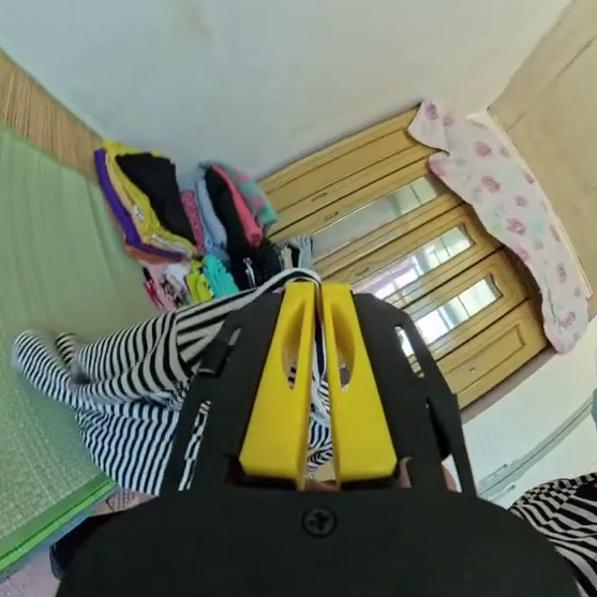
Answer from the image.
Query: Along the viewing direction, how far away is the surface at (239, 233) (feet)?
Result: Around 4.9 ft.
Query: Along the viewing direction, how far away is the surface at (572, 442) (feet)?
Result: Around 6.7 ft.
Query: Along the viewing direction, how far away is the surface at (554, 443) (feet)?
Result: Around 6.8 ft.
Query: Along the viewing direction, how far away is the surface at (498, 279) (feet)?
Result: Around 7.1 ft.
Query: Along the viewing direction, how far away is the surface at (94, 132) (feet)?
Result: Around 3.2 ft.
